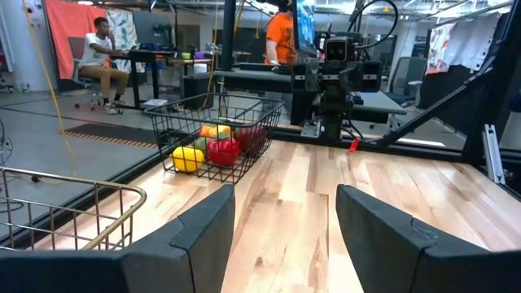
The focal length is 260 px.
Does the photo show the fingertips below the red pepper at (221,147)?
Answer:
Yes
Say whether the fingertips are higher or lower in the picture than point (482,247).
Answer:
Higher
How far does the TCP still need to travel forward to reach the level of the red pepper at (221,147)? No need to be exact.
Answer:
42 cm
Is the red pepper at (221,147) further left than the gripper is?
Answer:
Yes
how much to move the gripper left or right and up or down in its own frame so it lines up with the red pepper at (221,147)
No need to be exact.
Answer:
10 cm to the left, 13 cm down
